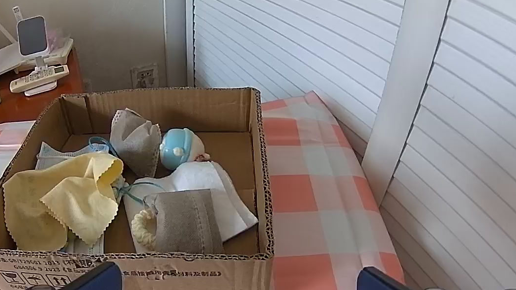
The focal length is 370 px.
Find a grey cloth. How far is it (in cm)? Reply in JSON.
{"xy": [186, 215], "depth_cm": 30.9}
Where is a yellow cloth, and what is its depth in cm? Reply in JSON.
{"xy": [71, 194], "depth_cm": 31.6}
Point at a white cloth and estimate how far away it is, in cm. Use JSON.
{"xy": [194, 175], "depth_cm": 35.5}
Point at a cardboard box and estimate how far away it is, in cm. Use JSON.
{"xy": [232, 279], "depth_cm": 25.5}
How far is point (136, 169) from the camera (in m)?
0.38
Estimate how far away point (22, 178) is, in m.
0.32
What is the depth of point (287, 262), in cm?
33.3
